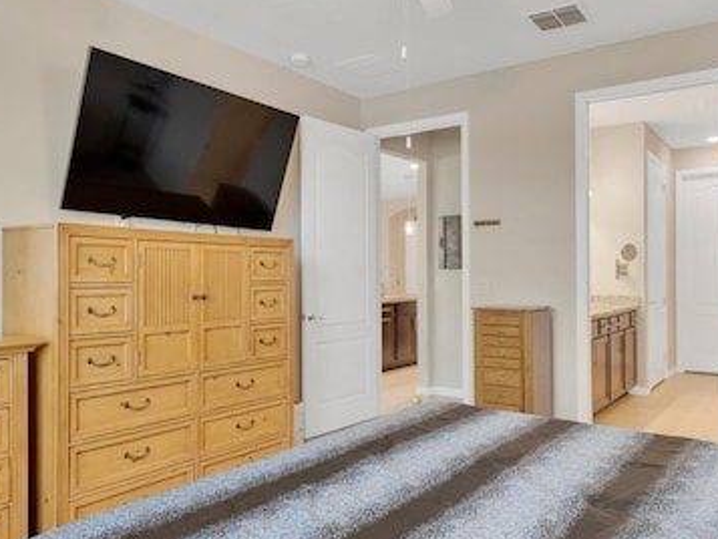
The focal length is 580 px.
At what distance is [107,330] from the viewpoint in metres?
2.72

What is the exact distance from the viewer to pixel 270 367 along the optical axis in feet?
11.5

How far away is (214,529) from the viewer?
4.25 feet

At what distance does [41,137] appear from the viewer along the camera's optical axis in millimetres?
2981

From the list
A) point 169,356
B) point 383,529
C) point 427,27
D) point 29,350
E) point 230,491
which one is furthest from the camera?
point 427,27

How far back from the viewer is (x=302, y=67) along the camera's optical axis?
4263mm

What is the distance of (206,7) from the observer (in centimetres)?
334

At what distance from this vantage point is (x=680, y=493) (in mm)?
1445

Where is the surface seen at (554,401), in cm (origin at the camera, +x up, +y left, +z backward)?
(-95, -142, -408)

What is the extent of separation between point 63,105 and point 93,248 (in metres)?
0.90

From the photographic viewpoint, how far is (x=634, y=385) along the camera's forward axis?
5513mm

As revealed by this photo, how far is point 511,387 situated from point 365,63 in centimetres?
253

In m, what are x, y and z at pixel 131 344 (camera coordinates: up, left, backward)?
(-0.36, 1.07, -2.81)

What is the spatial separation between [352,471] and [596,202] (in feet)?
17.1

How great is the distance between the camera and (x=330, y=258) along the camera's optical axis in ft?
14.2

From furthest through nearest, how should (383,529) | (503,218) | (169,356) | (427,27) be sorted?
(503,218) > (427,27) > (169,356) > (383,529)

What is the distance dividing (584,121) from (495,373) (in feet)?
6.13

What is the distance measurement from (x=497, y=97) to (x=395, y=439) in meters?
3.15

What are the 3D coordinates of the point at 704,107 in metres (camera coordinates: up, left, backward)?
(1.46, -3.13, -5.06)

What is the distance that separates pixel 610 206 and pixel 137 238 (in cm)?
479

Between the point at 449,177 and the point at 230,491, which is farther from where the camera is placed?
the point at 449,177

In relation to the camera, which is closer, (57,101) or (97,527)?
(97,527)

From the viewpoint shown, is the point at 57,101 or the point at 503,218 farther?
the point at 503,218
